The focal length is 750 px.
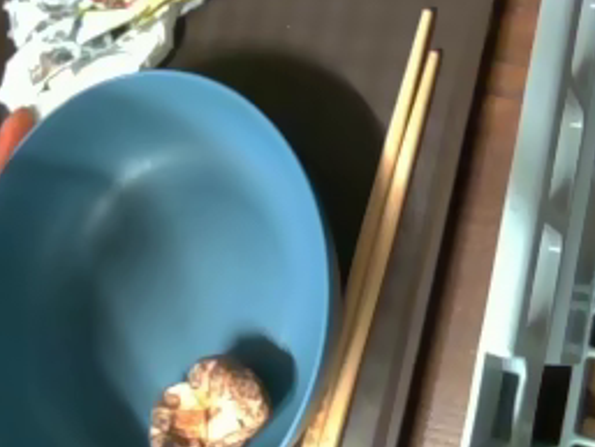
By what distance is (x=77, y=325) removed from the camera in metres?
0.39

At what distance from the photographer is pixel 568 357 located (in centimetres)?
25.2

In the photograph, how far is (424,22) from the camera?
1.069 feet

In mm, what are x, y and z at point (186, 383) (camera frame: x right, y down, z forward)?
(-48, 70, 335)

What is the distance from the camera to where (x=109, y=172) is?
0.39 metres

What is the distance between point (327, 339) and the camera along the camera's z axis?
0.28 meters

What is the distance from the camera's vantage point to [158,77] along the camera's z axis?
335 mm

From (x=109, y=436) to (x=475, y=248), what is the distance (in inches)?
7.79

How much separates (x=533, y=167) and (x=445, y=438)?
13.8 cm

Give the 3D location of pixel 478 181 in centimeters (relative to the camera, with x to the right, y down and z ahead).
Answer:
(7.5, -1.7, 30.7)

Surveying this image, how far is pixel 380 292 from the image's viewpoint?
12.49 inches

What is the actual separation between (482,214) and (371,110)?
0.233 feet

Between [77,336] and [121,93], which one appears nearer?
[121,93]

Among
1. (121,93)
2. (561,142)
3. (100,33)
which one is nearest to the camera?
(561,142)

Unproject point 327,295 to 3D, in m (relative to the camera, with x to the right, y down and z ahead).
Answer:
(0.012, 0.027, 0.280)

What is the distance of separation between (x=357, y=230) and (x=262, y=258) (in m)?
0.05

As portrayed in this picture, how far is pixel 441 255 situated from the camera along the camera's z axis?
309 mm

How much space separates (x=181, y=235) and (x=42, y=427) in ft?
0.37

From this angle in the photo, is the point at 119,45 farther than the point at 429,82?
Yes

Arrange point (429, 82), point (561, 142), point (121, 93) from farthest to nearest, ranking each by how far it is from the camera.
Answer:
1. point (121, 93)
2. point (429, 82)
3. point (561, 142)

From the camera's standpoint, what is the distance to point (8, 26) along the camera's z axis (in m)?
0.45

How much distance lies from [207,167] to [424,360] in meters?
0.14
